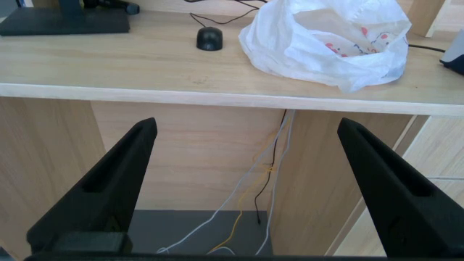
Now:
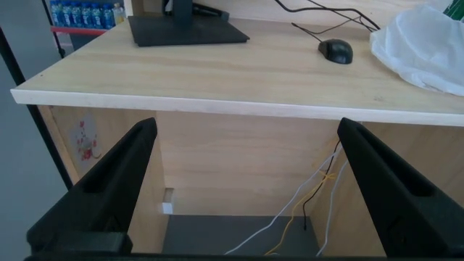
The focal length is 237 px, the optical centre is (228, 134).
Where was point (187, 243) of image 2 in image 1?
[136, 233]
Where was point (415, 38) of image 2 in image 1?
[264, 24]
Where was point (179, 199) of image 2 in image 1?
hidden
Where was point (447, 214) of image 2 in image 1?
on the gripper
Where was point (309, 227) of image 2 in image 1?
[264, 221]
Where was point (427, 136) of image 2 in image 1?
[331, 127]
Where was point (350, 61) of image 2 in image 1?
[218, 48]
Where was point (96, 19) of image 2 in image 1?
hidden
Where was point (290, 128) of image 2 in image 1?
[225, 121]
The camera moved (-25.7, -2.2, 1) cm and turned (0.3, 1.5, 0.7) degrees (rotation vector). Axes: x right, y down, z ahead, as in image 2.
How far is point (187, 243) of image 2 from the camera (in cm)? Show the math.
Match in image 1: (136, 233)
Lens distortion: small
Without the rotation = (136, 233) rotated by (-0.3, -1.5, -0.7) degrees = (130, 237)
Parallax in x = 130 - 187 = -57 px
Pixels from centre = 130 - 228 = -98 px
Depth = (focal length × move right - pixels from centre × move ahead) / parallax = (237 × (-25.7) - (-98) × 1) / (-57) = (-6090.9 - (-98)) / (-57) = -5992.9 / (-57) = 105.1 cm
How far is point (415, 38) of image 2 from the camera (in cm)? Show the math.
Match in image 1: (264, 24)
Lens distortion: too large to triangulate
Depth ≈ 37.2 cm
